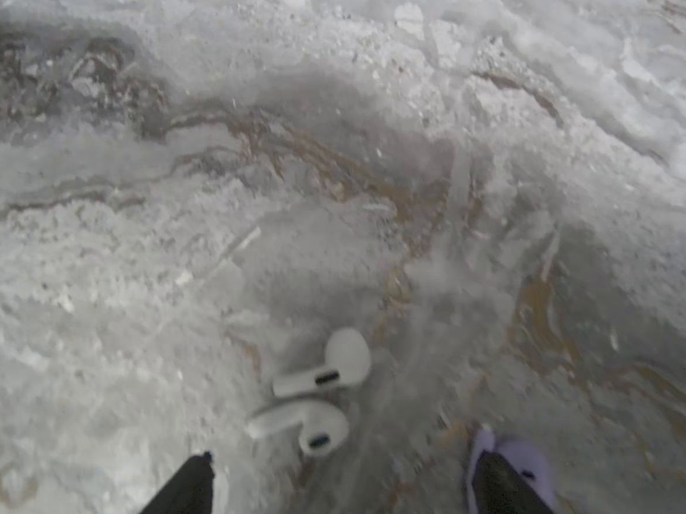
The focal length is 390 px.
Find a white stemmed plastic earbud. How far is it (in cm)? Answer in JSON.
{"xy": [324, 433], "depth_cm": 12.7}
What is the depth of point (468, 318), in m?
0.135
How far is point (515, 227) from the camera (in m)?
0.142
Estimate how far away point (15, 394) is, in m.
0.129
